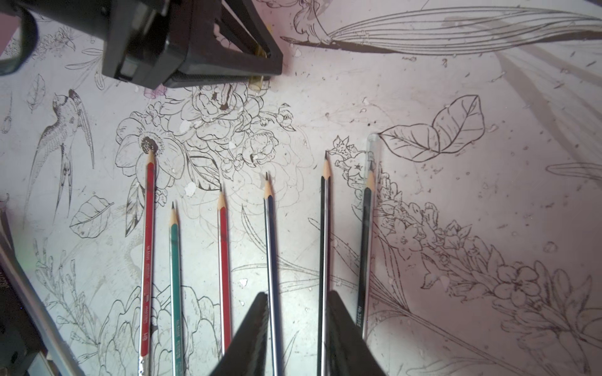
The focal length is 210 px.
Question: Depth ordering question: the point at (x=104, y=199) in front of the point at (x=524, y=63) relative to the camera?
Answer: No.

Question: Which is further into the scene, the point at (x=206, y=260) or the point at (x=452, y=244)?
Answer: The point at (x=206, y=260).

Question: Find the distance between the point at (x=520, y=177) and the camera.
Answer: Roughly 12.8 centimeters.

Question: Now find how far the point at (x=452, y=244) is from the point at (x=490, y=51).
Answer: Roughly 12.4 centimeters.

